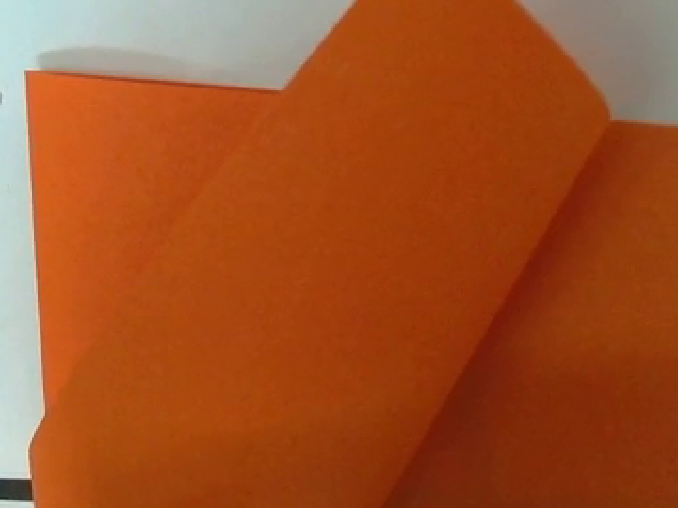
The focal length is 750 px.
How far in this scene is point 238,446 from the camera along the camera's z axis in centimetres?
7.8

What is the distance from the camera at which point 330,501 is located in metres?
0.075

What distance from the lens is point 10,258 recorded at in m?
0.102

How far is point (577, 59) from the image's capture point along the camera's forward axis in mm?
69

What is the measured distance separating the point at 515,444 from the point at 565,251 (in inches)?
0.83

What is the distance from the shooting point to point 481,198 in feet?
0.224

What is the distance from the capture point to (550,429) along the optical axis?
76mm

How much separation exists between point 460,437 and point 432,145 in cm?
3.2

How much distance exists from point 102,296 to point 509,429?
54 millimetres

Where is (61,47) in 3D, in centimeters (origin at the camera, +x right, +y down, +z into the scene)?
(-3.4, -2.5, 9.1)

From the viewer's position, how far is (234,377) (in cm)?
7.9

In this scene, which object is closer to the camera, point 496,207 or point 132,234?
point 496,207

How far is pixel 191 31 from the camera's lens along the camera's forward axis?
84 mm

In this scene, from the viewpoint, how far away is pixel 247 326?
78 millimetres

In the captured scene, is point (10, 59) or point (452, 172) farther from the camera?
point (10, 59)

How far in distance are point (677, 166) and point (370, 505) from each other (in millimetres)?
43

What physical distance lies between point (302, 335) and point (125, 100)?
3.6cm

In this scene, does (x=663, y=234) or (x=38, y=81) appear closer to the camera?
(x=663, y=234)

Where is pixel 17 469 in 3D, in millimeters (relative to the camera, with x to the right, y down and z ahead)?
(-51, 34, 112)

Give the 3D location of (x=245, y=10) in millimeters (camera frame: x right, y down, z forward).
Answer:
(-10, -25, 81)
